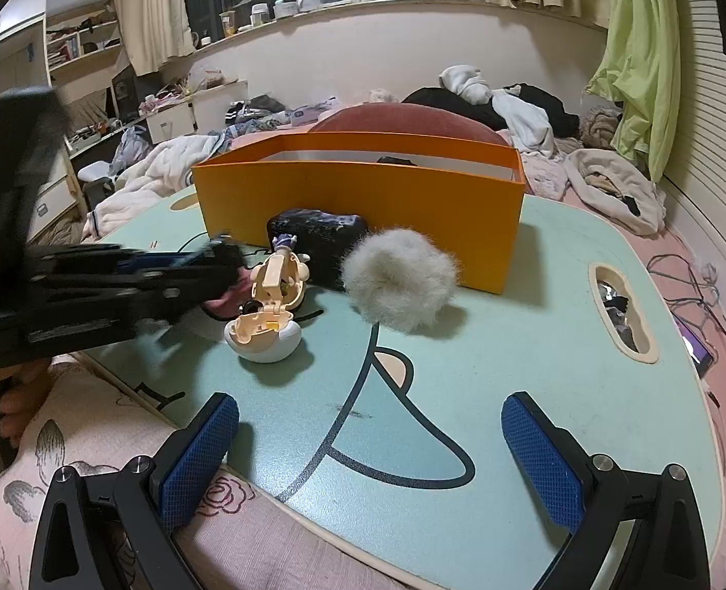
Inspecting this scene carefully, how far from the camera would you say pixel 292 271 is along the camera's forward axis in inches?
6.32

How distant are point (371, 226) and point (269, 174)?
0.076 metres

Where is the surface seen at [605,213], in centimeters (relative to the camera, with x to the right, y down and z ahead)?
(56.9, -20.0, 56.6)

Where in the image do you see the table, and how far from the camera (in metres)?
(549, 373), 0.124 metres

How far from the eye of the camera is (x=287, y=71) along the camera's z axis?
4.171 ft

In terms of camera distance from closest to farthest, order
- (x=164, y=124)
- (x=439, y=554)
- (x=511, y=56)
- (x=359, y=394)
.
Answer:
(x=439, y=554) < (x=359, y=394) < (x=511, y=56) < (x=164, y=124)

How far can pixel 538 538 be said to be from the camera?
0.225ft

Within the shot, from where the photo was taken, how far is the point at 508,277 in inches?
7.29

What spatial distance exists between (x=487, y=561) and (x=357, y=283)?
0.129 m

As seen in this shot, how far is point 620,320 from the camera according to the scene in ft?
0.493

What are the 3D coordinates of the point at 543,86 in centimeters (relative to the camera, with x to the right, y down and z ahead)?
(72.7, -86.3, 92.6)

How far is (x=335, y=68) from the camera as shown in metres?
1.207

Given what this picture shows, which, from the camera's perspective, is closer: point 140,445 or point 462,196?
point 140,445

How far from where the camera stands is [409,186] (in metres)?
0.154

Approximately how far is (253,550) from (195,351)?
0.112 metres

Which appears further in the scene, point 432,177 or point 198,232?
point 198,232

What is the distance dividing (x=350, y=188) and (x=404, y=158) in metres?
0.112

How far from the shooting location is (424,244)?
0.151 metres
